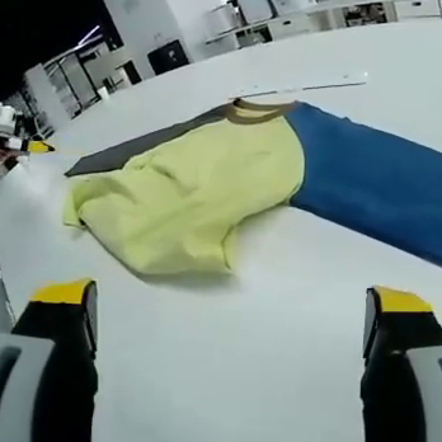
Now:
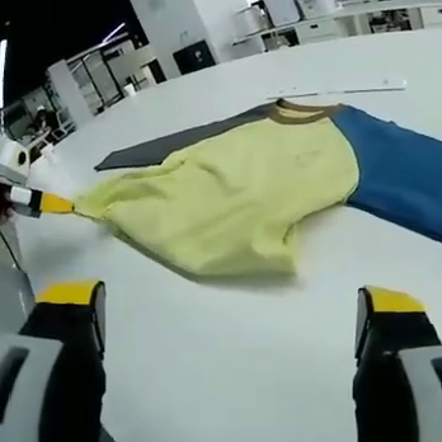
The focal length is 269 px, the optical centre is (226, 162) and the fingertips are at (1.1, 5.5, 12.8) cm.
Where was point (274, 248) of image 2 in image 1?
[205, 249]
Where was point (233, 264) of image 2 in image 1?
[170, 264]
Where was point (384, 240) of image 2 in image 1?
[324, 241]
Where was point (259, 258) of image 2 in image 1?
[191, 258]
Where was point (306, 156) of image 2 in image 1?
[256, 156]
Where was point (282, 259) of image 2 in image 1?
[212, 260]
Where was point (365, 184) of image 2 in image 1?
[309, 184]
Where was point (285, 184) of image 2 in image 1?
[233, 185]
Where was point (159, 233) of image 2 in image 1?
[116, 233]
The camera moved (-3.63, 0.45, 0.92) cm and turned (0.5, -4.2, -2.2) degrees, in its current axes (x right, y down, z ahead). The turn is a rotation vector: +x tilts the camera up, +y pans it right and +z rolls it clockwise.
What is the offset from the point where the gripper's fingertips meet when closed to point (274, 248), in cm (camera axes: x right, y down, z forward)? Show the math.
Same point in image 1: (205, 249)
Lens distortion: small
Without the rotation = (205, 249) rotated by (-0.5, 4.2, 2.2) degrees = (221, 251)
Parallax in x = 221 − 274 = -53 px
Pixels from centre = 221 − 226 = -5 px
Depth = (focal length × move right − pixels from centre × move ahead) / parallax = (269 × (-3.63) − (-5) × 0.92) / (-53) = (-976.47 − (-4.6)) / (-53) = -971.87 / (-53) = 18.3 cm
Right of the camera ≈ 3.4 cm
Down from the camera ≈ 6.1 cm
From the fingertips = (right, down, depth) − fingertips = (3.4, 6.1, 18.3) − (1.1, 5.5, 12.8) = (2.3, 0.6, 5.5) cm
Between the fingers? no
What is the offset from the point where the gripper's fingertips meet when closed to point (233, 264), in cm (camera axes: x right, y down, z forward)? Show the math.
Same point in image 1: (170, 264)
Lens distortion: too large to triangulate
Depth by eye ≈ 20.1 cm
Right of the camera ≈ 0.5 cm
Down from the camera ≈ 8.0 cm
From the fingertips = (right, down, depth) − fingertips = (0.5, 8.0, 20.1) − (1.1, 5.5, 12.8) = (-0.6, 2.5, 7.3) cm
Between the fingers? no
